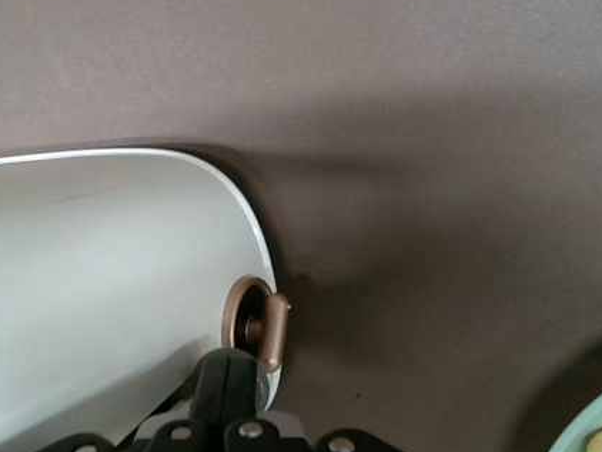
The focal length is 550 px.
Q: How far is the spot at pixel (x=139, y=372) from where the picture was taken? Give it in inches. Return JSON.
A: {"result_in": 6.2}
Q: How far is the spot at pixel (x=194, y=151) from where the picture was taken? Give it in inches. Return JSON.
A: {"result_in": 9.6}
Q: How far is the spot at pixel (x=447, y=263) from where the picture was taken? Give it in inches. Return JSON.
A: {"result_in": 8.6}
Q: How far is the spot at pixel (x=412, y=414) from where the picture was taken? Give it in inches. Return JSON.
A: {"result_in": 9.5}
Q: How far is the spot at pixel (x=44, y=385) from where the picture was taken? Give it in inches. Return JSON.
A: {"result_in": 5.1}
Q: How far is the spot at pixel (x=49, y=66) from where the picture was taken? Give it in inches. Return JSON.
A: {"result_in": 10.2}
